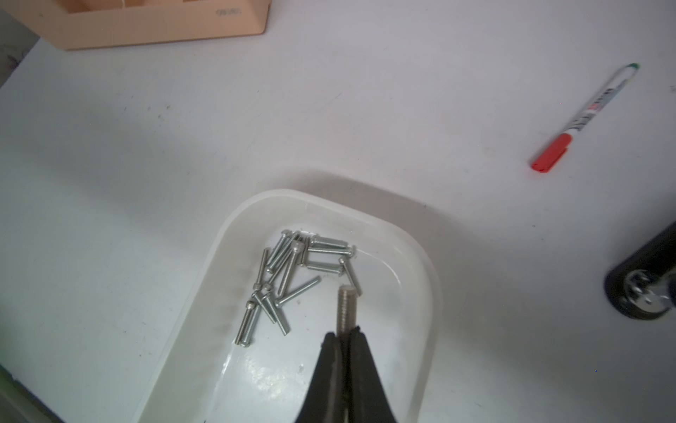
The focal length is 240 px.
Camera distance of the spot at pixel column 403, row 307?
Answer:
8.0 in
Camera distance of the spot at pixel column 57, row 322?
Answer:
9.6 in
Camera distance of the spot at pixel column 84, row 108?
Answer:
12.6 in
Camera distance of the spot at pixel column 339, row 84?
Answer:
10.9 in
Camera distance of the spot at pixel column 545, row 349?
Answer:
7.2 in
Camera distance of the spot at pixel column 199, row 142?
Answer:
11.0 in
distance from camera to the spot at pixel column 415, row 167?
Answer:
9.3 in
